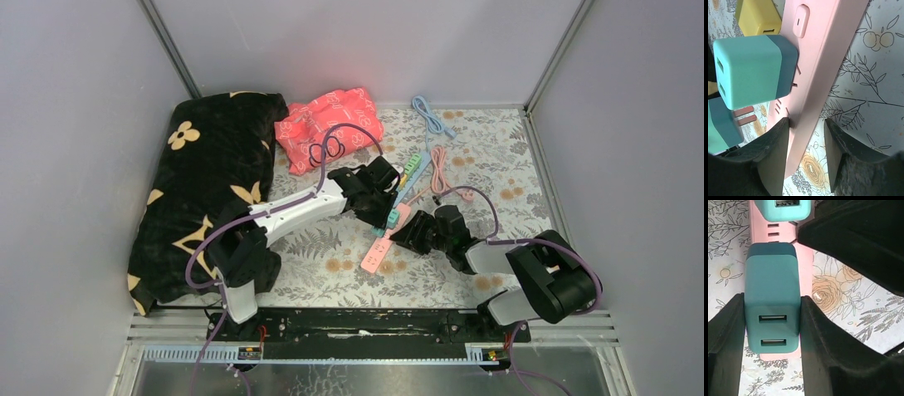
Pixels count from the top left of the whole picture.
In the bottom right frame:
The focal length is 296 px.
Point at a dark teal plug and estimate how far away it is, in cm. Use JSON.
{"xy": [772, 300], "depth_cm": 12.8}
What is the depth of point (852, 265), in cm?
18.6
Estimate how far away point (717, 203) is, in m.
0.215
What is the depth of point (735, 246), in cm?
23.2
